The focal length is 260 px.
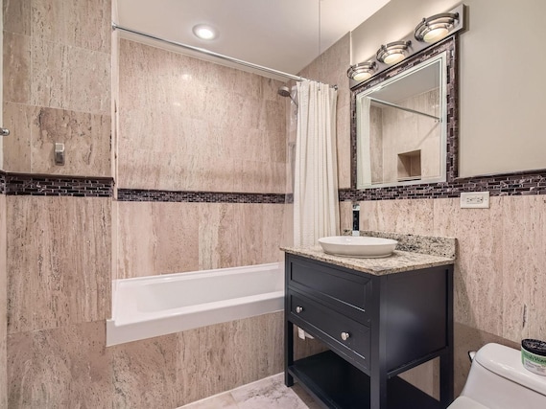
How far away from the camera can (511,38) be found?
1.15 m

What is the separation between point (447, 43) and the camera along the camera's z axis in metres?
1.39

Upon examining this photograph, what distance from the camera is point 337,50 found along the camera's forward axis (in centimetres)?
213

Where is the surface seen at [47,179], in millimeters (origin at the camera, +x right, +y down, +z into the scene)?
(-1085, -120, 1274)

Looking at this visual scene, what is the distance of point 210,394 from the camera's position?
1.63 m

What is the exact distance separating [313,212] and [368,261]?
2.53 feet

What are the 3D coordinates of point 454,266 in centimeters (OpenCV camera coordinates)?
(95, 33, 136)

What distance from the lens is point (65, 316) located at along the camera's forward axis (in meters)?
1.31

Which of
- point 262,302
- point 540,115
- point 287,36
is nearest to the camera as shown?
point 540,115

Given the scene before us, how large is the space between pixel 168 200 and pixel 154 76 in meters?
1.05

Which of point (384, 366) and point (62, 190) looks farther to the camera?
point (62, 190)

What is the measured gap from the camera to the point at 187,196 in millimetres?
2326

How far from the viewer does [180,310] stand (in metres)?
1.57

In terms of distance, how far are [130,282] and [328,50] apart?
2501 millimetres

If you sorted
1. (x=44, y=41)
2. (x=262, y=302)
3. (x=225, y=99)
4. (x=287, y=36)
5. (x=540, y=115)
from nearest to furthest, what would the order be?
(x=540, y=115) < (x=44, y=41) < (x=262, y=302) < (x=287, y=36) < (x=225, y=99)

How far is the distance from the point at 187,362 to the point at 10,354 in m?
0.82

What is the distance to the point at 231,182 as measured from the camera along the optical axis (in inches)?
98.9

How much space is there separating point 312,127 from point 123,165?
1524 mm

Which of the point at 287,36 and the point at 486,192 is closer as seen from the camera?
the point at 486,192

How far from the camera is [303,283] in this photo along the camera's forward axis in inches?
60.4

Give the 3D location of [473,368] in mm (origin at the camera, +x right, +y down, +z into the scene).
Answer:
(826, 675, 1070)

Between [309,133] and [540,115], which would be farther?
[309,133]

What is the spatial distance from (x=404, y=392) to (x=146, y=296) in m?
1.85
